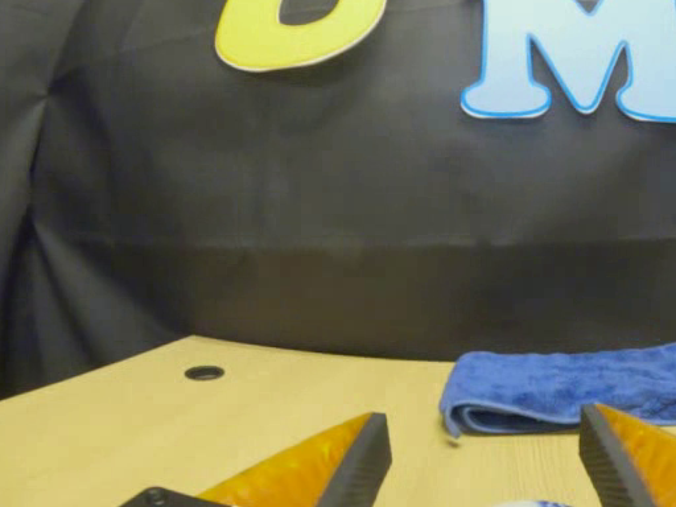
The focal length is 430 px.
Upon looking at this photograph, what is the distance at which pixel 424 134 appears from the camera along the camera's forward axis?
0.562 meters

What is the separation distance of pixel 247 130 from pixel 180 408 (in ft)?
1.530

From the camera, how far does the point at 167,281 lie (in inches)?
28.92

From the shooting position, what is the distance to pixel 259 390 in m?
0.519

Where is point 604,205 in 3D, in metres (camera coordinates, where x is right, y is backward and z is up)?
(0.354, -0.476, 0.073)

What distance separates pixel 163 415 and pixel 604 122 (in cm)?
71.0

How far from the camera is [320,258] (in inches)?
24.63

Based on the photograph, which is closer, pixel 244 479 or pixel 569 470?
pixel 244 479

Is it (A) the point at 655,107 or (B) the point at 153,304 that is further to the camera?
(B) the point at 153,304

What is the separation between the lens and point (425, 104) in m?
0.559

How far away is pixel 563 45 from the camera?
0.472 meters

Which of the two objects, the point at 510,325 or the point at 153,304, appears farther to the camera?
the point at 153,304

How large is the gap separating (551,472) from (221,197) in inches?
24.20

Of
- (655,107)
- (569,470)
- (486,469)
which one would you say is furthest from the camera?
(655,107)

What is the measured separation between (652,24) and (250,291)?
31.61 inches

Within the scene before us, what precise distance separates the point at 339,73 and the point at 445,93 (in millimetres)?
171

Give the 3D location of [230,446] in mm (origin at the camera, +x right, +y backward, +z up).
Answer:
(-121, -367, -211)

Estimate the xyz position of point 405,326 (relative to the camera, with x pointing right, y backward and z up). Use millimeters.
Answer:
(96, -600, -122)

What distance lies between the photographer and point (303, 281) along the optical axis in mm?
645

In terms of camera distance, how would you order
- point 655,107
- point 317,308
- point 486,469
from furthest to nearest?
point 317,308
point 655,107
point 486,469

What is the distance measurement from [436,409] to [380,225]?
295 mm

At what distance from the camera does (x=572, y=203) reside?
493 mm

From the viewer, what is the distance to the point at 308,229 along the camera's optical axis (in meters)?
0.627
